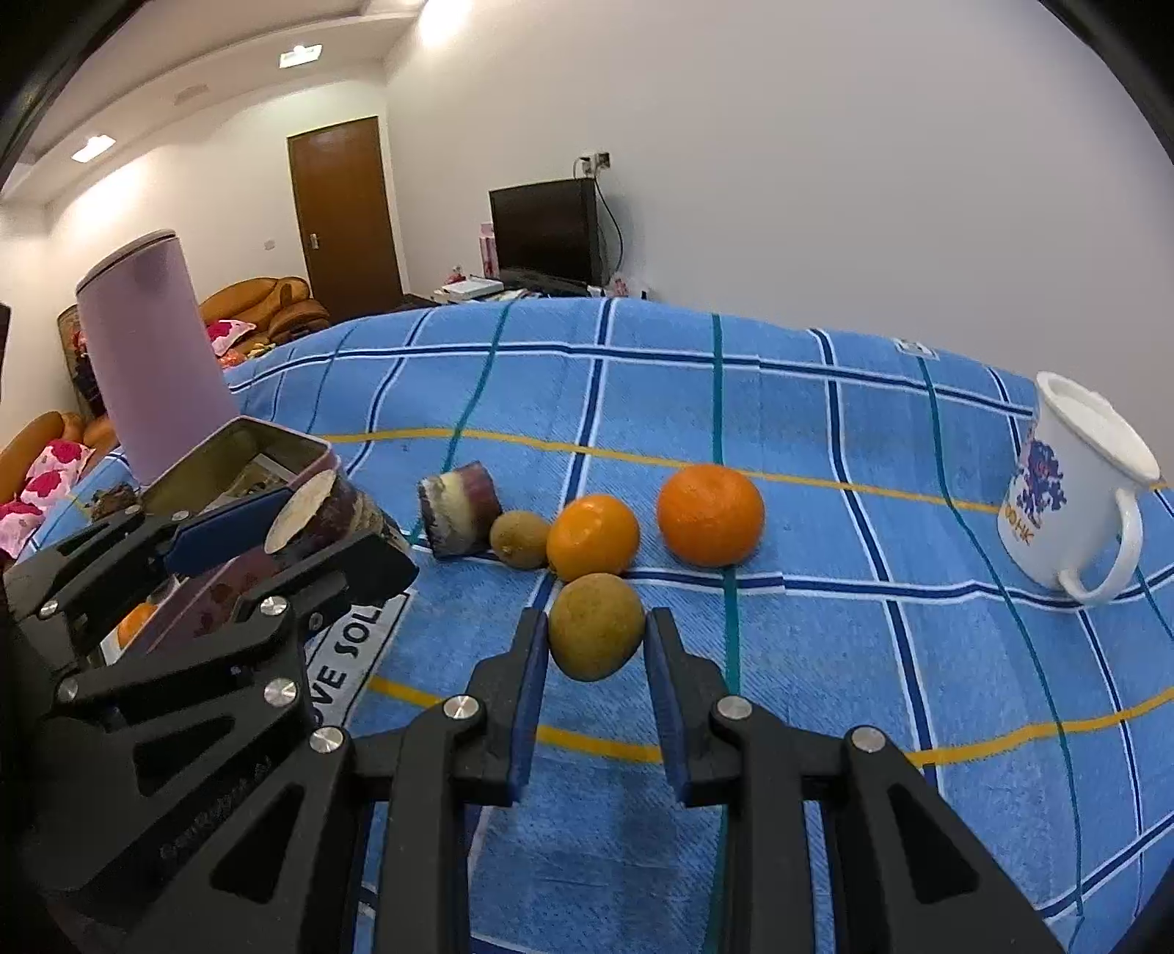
Q: With the gripper opened to 1 centimeter, will the brown kiwi fit between the fingers?
A: No
Q: I'd like the distance from the camera to the brown kiwi. (in cm) Roughly is fine.
A: 11 centimeters
